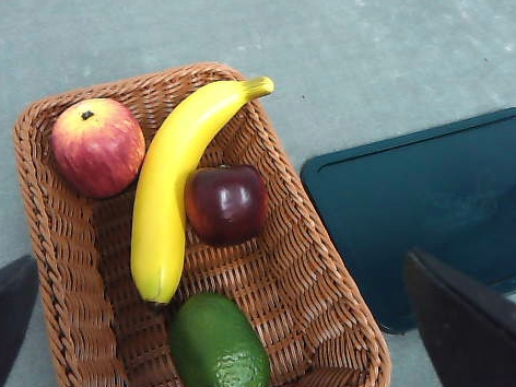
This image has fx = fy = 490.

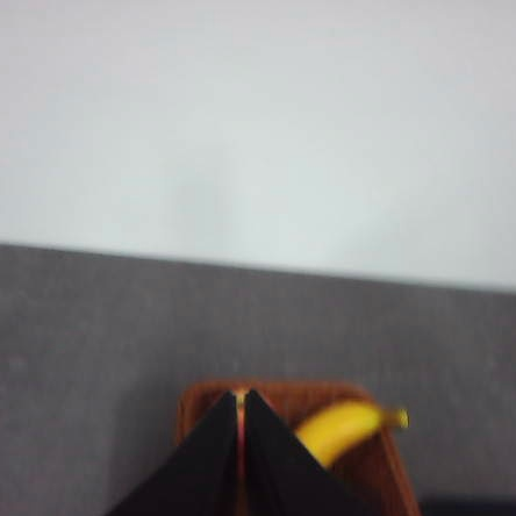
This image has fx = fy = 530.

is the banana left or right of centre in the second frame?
right
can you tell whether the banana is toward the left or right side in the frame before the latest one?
left
